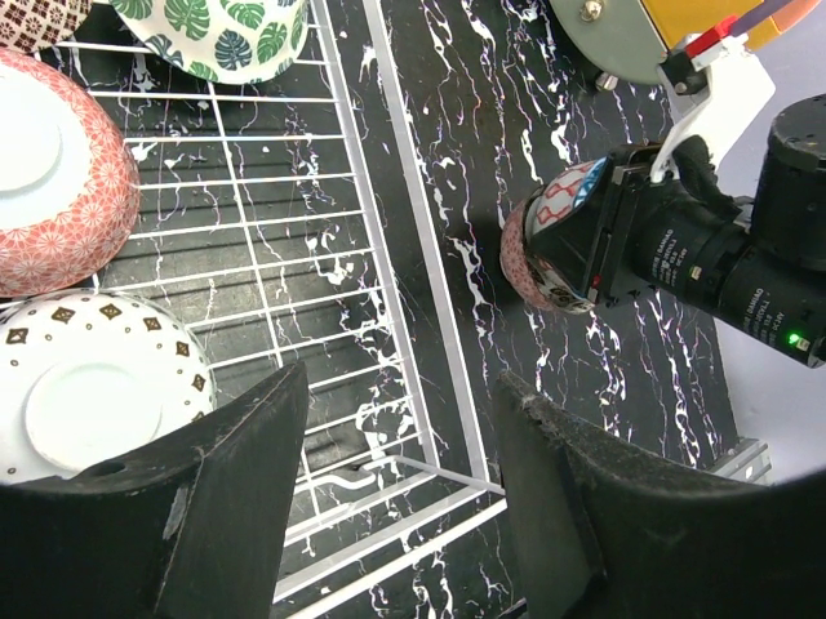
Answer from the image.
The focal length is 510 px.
Does the leaf-patterned bowl @ (227,41) lie within pixel columns 0 to width / 2?
yes

If you read the photo like a line of Hebrew text, does the pink bowl @ (70,196) come before or after the middle?
after

